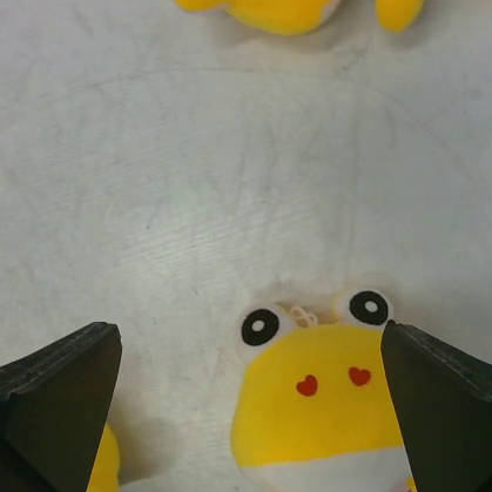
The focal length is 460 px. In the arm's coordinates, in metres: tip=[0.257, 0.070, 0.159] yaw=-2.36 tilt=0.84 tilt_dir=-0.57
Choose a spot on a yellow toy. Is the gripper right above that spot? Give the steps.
Yellow toy: pixel (275, 11)
Going straight down, the gripper lands at: (303, 284)
Offset right in the picture ≈ -0.013 m
Offset up in the picture ≈ 0.163 m
Picture right, in the arm's axes = (cos(yaw), sin(yaw)) = (cos(-2.36), sin(-2.36)) = (-0.710, -0.704)
Picture up, in the arm's axes = (-sin(yaw), cos(yaw)) = (0.704, -0.710)
Move = offset right · picture right + offset up · picture up = -0.013 · (-0.710, -0.704) + 0.163 · (0.704, -0.710) = (0.124, -0.107) m
Goal = tip + move = (0.257, 0.070) + (0.124, -0.107) = (0.381, -0.037) m
Length of the move = √(0.124² + (-0.107)²) = 0.164 m
Lined up (within 0.02 m)? 0.164 ≥ 0.02, so no
